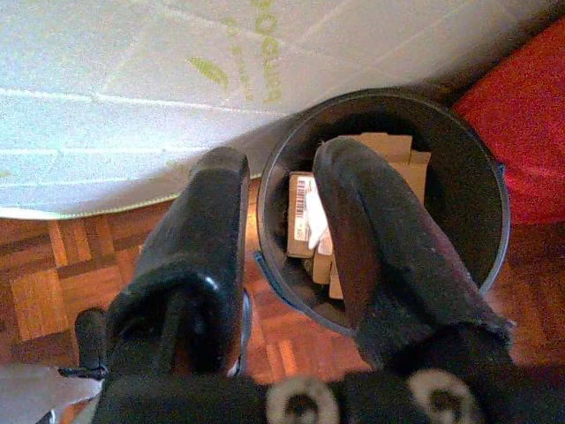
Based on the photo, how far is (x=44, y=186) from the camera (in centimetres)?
42.8

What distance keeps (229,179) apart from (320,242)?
0.472 m

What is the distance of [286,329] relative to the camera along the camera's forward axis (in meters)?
0.705

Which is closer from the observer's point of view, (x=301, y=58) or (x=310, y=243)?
(x=301, y=58)

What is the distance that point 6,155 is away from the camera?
310 mm

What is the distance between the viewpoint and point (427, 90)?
0.487m

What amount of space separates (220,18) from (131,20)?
5.1 cm

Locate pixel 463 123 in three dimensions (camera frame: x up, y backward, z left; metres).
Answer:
(0.101, -0.428, -0.217)

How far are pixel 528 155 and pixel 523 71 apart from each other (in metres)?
0.093

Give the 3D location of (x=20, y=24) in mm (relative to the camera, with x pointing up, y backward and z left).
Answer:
(90, -176, 128)

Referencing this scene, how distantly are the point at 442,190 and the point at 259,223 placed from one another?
0.271 metres

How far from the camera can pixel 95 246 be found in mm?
707

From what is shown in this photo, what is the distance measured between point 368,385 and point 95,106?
11.26 inches

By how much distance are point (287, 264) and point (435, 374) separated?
1.504 ft

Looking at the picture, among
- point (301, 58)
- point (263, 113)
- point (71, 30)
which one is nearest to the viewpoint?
point (71, 30)

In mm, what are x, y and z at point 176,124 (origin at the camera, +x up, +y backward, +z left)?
(82, -354, 106)

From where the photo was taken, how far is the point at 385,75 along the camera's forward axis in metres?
0.394

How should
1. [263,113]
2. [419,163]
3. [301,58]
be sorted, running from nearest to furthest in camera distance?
[301,58]
[263,113]
[419,163]

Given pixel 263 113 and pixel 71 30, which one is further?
pixel 263 113

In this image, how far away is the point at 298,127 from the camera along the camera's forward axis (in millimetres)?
440

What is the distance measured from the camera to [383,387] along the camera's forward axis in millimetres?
58

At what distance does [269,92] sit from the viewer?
34.9 cm

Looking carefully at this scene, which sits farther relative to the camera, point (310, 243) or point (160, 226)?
point (310, 243)
